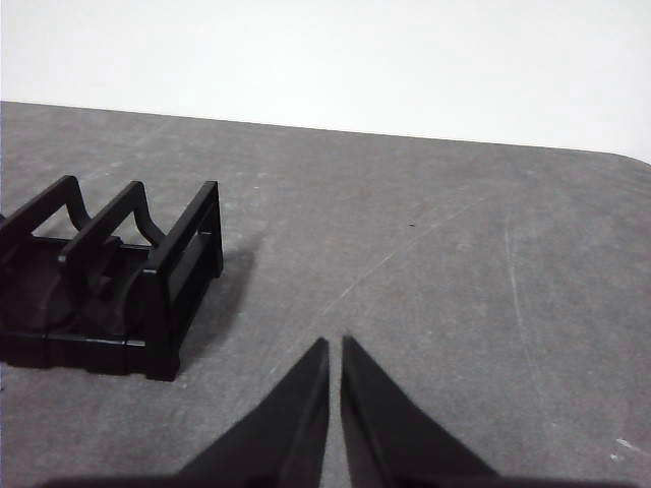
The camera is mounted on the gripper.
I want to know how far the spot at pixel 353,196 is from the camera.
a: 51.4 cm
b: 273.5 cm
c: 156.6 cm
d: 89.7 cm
a
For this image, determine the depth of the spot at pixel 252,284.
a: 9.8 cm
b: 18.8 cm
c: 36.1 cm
c
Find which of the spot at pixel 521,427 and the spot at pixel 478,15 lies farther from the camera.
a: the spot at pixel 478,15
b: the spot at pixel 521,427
a
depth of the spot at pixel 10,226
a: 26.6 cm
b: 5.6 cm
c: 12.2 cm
a
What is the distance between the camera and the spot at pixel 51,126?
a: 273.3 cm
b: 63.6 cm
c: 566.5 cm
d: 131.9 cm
b
